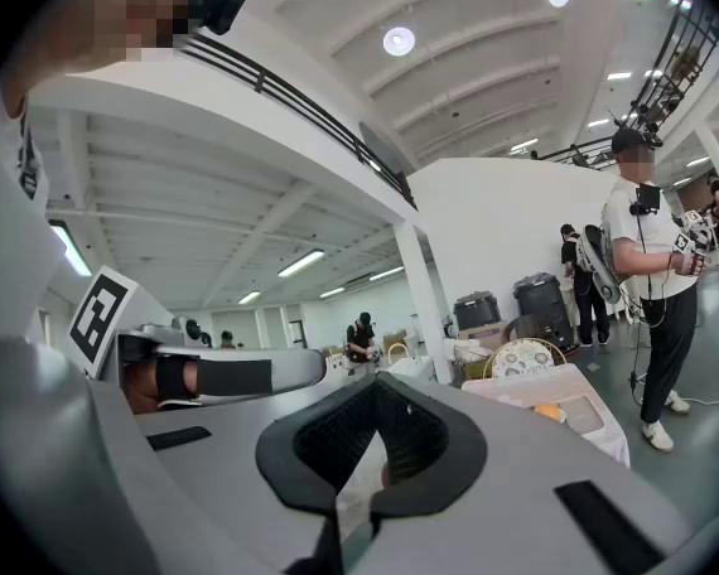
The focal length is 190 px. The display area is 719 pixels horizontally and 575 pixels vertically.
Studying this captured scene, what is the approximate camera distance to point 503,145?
4.65 meters

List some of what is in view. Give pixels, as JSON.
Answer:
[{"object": "food", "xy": [546, 411]}]

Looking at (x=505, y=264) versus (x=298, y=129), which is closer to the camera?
(x=298, y=129)

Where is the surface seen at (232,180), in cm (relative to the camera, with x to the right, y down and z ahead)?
(-120.6, -98.5, 148.7)

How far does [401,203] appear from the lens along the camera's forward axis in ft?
8.36

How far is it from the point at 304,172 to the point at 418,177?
288.4cm

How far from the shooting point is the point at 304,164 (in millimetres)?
1261

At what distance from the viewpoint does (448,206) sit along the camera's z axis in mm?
2992

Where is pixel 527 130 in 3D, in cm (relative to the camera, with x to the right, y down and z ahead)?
(581.6, -555.4, 400.1)

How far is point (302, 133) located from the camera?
1.21 meters

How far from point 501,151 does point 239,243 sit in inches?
330.35

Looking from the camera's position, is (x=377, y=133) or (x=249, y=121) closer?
(x=249, y=121)

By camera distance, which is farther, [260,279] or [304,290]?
[304,290]

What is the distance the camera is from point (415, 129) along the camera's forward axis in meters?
4.61

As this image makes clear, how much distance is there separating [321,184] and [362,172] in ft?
1.88

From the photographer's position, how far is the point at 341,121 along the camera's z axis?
8.345 ft

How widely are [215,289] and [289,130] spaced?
376.9cm

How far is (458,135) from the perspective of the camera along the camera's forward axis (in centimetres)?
465.6
